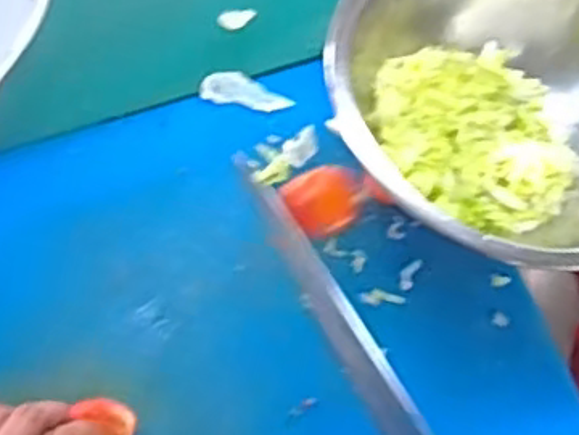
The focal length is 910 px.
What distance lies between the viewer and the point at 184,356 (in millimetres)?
574

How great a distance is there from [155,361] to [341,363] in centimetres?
11.5

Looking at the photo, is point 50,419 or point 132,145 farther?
point 132,145

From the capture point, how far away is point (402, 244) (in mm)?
602

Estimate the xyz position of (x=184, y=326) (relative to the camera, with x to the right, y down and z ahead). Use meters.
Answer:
(-0.067, 0.068, 0.580)

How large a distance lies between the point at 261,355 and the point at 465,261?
0.144 meters

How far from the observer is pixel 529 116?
624 mm

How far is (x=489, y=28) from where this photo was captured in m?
0.580

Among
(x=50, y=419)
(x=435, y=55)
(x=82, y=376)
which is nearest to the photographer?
(x=50, y=419)

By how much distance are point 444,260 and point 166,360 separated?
189 millimetres

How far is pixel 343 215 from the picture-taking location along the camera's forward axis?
1.975ft

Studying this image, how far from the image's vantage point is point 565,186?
0.611 m

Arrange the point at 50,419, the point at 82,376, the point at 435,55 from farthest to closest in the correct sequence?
the point at 435,55 > the point at 82,376 > the point at 50,419

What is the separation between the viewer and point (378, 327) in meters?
0.578

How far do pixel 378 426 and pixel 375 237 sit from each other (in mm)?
120

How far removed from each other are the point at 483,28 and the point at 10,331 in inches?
13.99

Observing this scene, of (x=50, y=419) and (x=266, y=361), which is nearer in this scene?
(x=50, y=419)

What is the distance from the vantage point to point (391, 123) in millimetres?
592

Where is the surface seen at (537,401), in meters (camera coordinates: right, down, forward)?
(0.149, 0.110, 0.571)

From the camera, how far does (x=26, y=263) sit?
0.587m

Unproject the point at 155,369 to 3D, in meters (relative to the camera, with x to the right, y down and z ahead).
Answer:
(-0.084, 0.094, 0.570)

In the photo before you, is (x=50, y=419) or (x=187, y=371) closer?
(x=50, y=419)

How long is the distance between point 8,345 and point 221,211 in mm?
159
